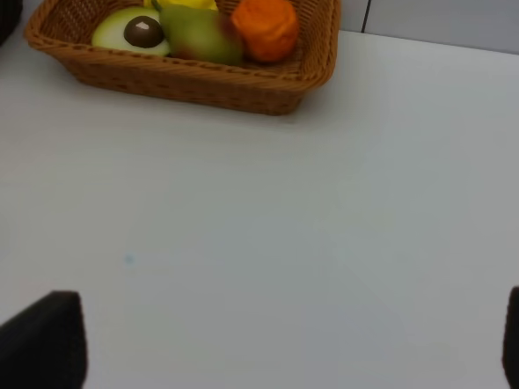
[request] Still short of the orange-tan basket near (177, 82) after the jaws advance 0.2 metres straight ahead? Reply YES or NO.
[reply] YES
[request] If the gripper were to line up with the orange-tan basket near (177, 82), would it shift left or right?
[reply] left
